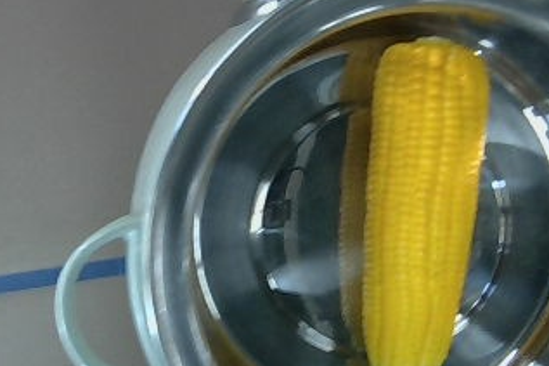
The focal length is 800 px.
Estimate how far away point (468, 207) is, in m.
0.357
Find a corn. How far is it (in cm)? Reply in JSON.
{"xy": [430, 104], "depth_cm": 34.5}
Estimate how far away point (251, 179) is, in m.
0.395
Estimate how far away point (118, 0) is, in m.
0.422
